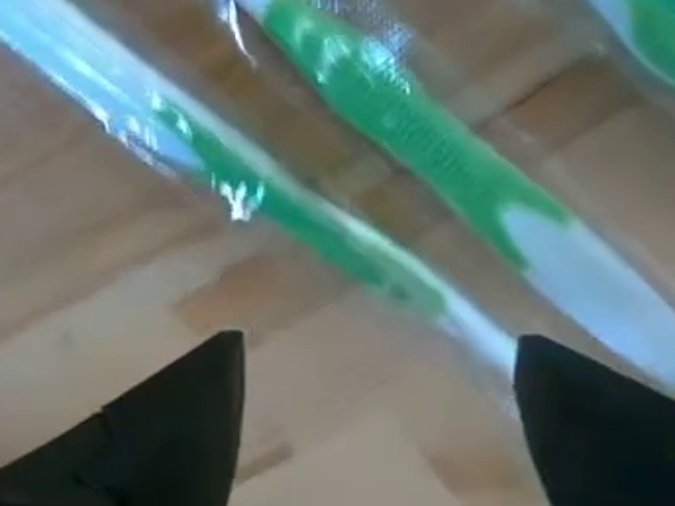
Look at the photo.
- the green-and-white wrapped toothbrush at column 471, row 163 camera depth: 112 mm
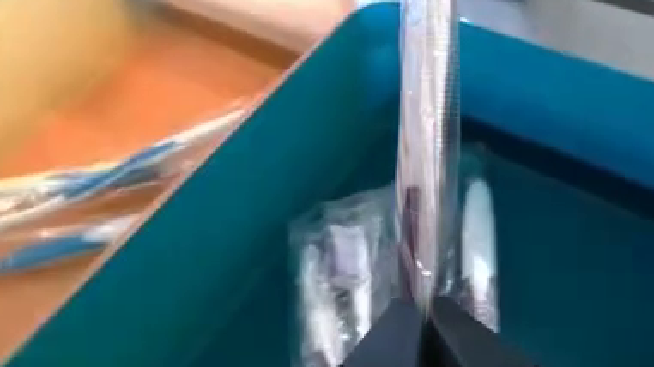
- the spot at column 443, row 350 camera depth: 79 mm
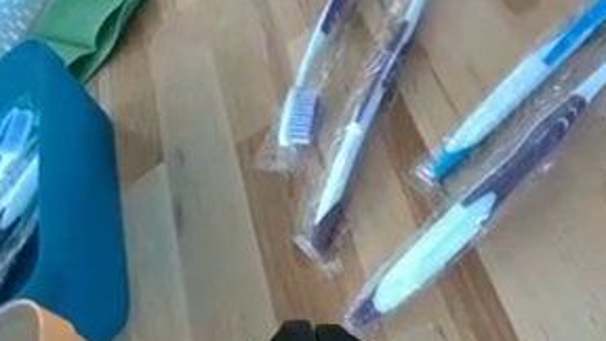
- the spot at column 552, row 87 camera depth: 282 mm
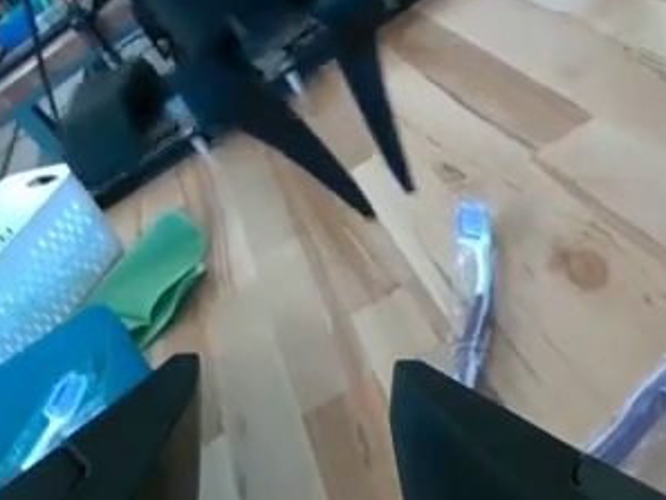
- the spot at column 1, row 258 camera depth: 514 mm
